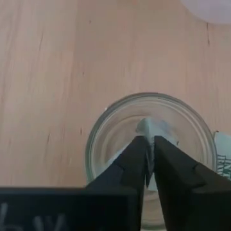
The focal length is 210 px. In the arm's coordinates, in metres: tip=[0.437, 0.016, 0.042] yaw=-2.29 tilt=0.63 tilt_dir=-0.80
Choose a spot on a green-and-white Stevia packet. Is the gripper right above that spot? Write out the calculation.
Green-and-white Stevia packet: at (147, 131)
Going straight down, the gripper lands at: (137, 156)
Offset right in the image ~ 0.000 m
Offset up in the image ~ 0.011 m
Image right, in the arm's axes = (cos(yaw), sin(yaw)) = (cos(-2.29), sin(-2.29)) = (-0.659, -0.752)
Image up, in the arm's axes = (-sin(yaw), cos(yaw)) = (0.752, -0.659)
Move = offset right * image right + offset up * image up = 0.000 * (-0.659, -0.752) + 0.011 * (0.752, -0.659) = (0.008, -0.007) m
Target = tip + move = (0.437, 0.016) + (0.008, -0.007) = (0.445, 0.009) m
Length of the move = sqrt(0.008**2 + (-0.007)**2) = 0.011 m
Lined up (within 0.02 m)? 0.011 < 0.02, so yes
